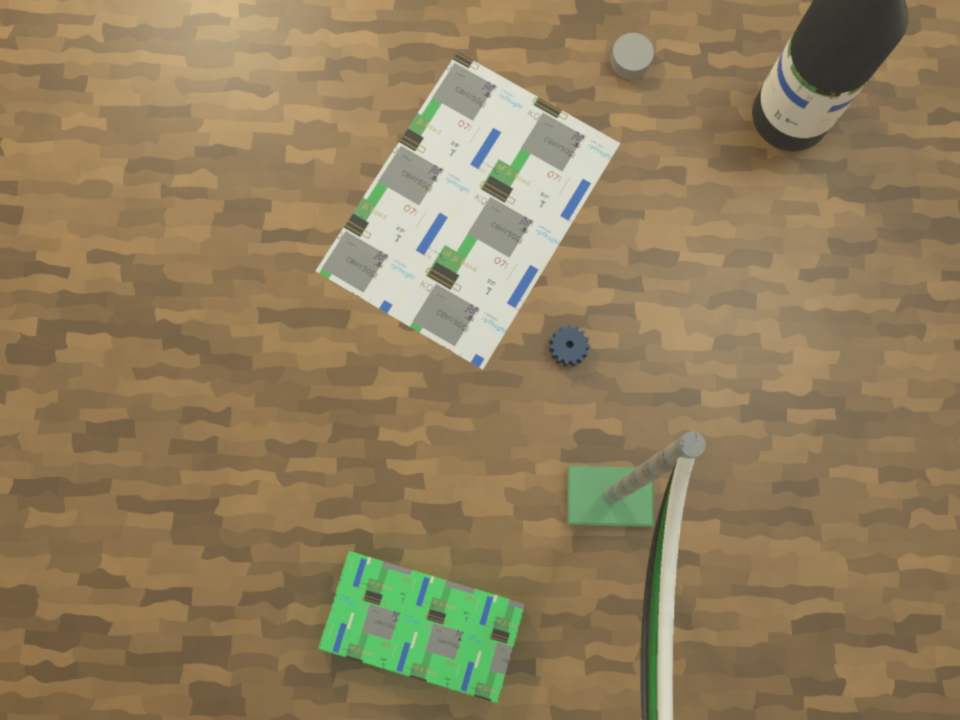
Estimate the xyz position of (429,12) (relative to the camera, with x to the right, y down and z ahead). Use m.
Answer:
(-0.057, -0.392, 1.321)

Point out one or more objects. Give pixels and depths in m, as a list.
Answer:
- cylinder (632, 56): 1.290 m
- gear (570, 339): 1.232 m

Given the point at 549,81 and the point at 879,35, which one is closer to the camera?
the point at 879,35

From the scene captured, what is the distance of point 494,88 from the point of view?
1.304 m

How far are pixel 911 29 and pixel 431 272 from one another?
61.3 cm

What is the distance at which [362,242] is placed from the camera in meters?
1.268

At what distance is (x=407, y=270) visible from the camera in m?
1.262

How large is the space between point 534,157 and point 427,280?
18.3cm

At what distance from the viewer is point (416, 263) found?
4.147ft

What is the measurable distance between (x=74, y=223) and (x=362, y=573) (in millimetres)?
495

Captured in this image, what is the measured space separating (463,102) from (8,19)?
51.9cm

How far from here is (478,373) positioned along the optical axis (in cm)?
124.2

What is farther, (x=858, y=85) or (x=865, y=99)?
(x=865, y=99)

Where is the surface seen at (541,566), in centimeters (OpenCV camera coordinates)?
(6.3, 21.3, 120.4)

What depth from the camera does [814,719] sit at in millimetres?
1179

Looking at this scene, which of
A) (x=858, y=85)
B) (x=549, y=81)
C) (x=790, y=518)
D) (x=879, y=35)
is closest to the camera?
(x=879, y=35)

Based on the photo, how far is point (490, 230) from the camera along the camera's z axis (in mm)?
1272

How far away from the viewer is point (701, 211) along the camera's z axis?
4.200 feet
